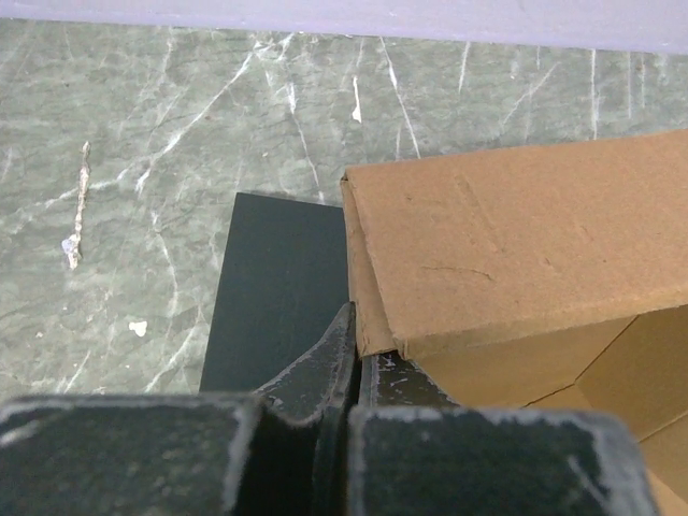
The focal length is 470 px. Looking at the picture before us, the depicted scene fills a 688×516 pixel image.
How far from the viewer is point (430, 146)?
42.3 centimetres

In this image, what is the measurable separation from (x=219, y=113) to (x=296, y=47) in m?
0.100

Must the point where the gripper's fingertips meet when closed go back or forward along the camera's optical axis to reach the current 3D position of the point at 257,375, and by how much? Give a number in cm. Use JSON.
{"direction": "forward", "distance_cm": 17.2}

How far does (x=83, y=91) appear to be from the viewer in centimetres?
39.9

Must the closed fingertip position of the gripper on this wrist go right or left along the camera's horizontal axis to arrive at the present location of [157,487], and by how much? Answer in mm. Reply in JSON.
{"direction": "left", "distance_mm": 20}

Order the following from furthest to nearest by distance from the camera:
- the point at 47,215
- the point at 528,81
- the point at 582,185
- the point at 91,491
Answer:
the point at 528,81 → the point at 47,215 → the point at 582,185 → the point at 91,491

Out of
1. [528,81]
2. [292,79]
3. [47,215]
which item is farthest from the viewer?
[528,81]

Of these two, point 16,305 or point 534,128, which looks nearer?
point 16,305

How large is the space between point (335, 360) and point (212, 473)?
6.6 centimetres

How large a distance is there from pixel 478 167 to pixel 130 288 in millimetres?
298

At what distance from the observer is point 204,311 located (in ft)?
1.164

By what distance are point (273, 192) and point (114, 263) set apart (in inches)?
5.11

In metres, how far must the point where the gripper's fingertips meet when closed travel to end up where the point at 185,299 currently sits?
0.241

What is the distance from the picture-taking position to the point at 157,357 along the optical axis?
1.119ft

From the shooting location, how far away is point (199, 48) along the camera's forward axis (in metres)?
0.425

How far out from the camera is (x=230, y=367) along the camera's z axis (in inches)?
12.66

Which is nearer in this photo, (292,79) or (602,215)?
(602,215)

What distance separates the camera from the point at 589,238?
115 millimetres

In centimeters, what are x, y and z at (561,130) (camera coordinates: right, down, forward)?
(21.9, -12.8, 44.8)

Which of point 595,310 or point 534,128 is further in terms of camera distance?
point 534,128

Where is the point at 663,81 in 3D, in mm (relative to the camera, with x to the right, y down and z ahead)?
(360, -199, 488)

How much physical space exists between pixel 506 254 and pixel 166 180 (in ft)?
1.087

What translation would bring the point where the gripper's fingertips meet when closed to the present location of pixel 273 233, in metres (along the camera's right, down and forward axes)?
(-0.059, -0.036, 0.203)

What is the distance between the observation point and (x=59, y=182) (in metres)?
0.373

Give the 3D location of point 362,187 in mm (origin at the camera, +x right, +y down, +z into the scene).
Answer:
(6, -20, 131)

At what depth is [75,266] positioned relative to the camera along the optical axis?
1.163ft

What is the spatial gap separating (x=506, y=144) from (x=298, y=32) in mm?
225
